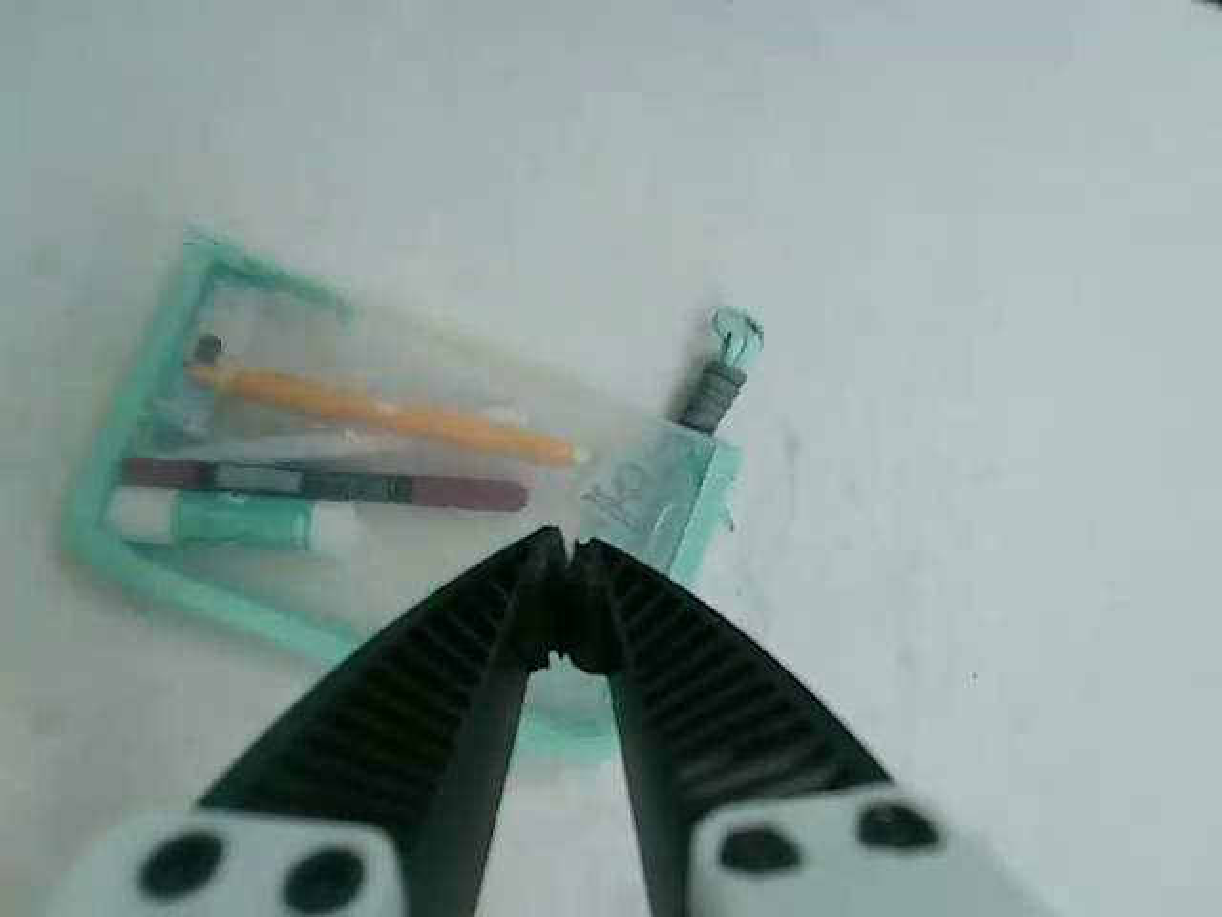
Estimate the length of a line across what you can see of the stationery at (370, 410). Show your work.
Physical size: about 15.0 cm
Endpoints: (191, 372), (583, 456)
Apparent size = sqrt((583 - 191)^2 + (456 - 372)^2) = 401 px
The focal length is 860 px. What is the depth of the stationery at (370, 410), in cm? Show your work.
Depth = focal length * physical size / apparent size = 860 * 15.0 / 401 = 32.2 cm
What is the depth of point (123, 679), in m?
0.31
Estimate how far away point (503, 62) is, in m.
0.36
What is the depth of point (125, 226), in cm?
34.2
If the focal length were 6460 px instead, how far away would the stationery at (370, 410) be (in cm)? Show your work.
Depth = focal length * physical size / apparent size = 6460 * 15.0 / 401 = 241.6 cm
